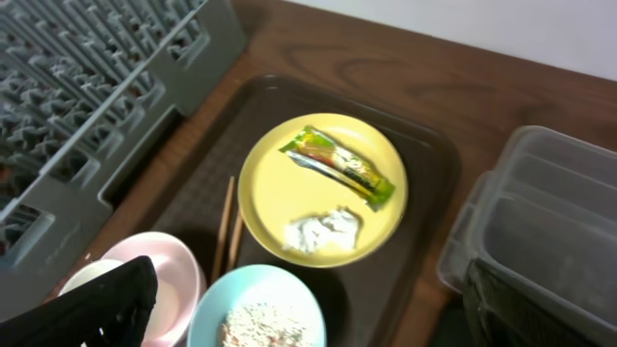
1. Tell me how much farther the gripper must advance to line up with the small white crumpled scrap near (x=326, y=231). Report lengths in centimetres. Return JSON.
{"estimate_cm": 19.6}
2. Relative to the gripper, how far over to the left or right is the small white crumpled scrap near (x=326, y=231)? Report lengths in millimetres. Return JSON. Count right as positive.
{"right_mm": 20}
